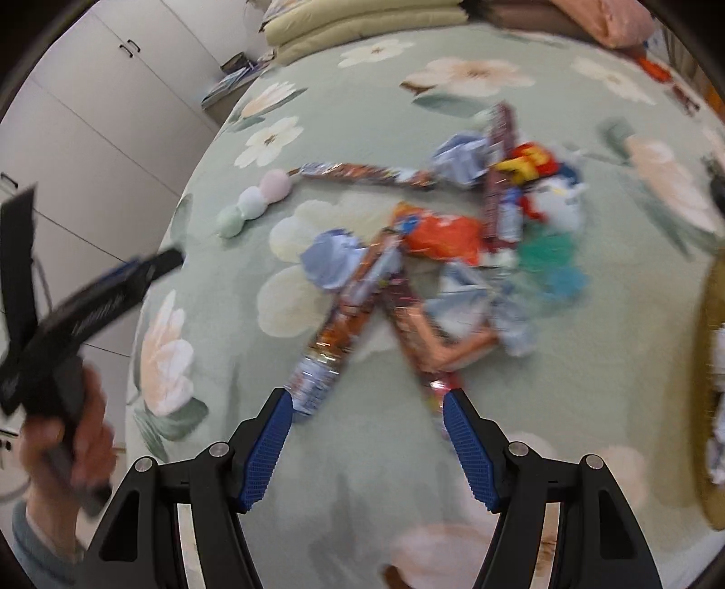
I want the one farther from the camera, the surface at (180, 129) or the surface at (443, 483). Answer: the surface at (180, 129)
I want the one farther from the camera, the surface at (265, 364) or the surface at (576, 341). Answer: the surface at (265, 364)
I want the one farther from the camera, the surface at (227, 225) or the surface at (567, 345). Answer: the surface at (227, 225)
How far off is the surface at (335, 205) from whoever took this picture? I need it in mm. Answer: Close to 268 millimetres.
What distance separates the surface at (567, 345) from the surface at (227, 225)? I need it in mm. Answer: Looks like 358 millimetres.
